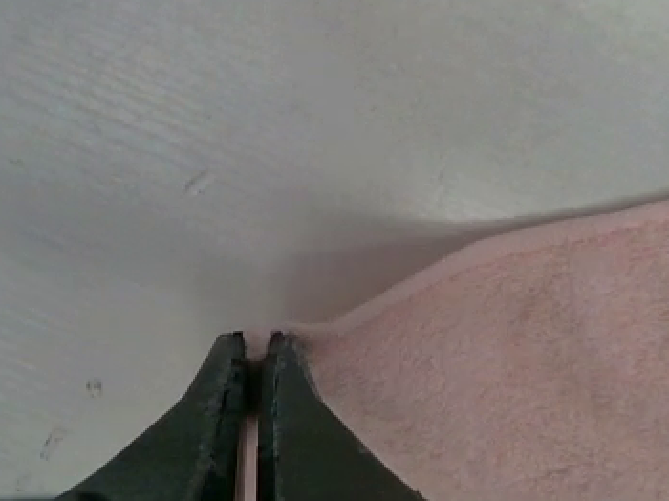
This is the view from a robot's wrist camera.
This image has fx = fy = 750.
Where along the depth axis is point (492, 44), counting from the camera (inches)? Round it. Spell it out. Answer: six inches
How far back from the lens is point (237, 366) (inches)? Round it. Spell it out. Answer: five inches
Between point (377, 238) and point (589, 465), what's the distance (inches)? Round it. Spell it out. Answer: three inches
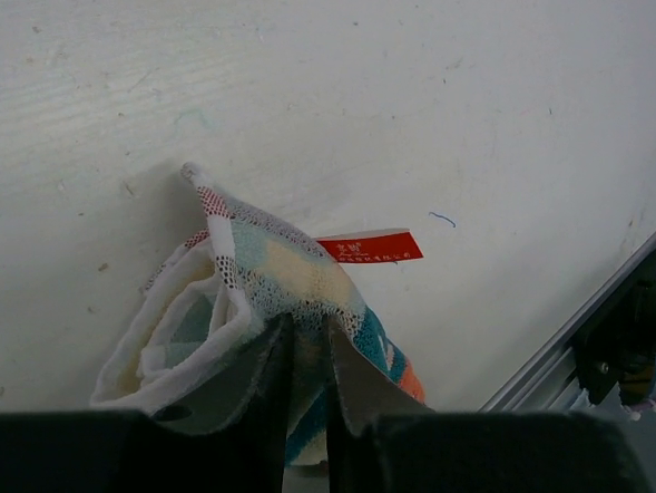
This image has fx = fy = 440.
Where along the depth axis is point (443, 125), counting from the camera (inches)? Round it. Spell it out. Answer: ten inches
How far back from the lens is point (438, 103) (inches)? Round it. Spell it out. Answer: ten inches
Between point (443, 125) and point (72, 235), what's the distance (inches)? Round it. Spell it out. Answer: eight inches
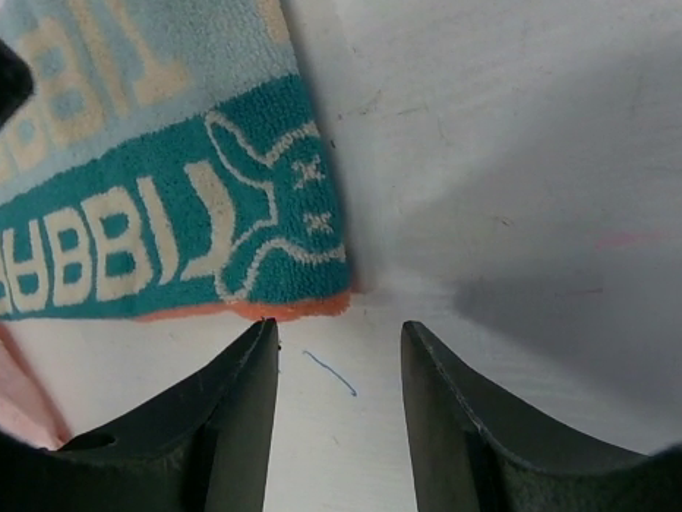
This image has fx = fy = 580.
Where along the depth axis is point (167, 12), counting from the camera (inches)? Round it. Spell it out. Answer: seven inches
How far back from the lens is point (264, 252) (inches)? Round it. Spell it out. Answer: seven inches
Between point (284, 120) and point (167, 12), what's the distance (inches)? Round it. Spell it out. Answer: two inches
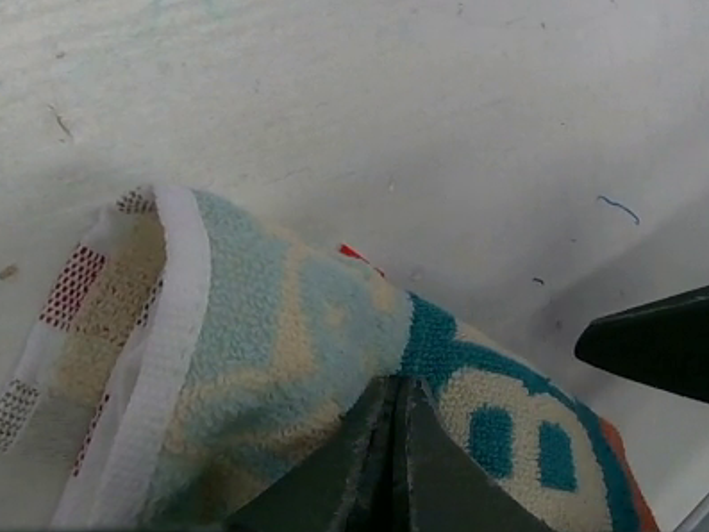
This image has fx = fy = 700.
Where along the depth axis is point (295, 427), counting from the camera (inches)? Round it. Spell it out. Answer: five inches
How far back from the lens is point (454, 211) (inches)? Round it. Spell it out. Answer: seven inches
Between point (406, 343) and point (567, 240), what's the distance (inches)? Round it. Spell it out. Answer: four inches
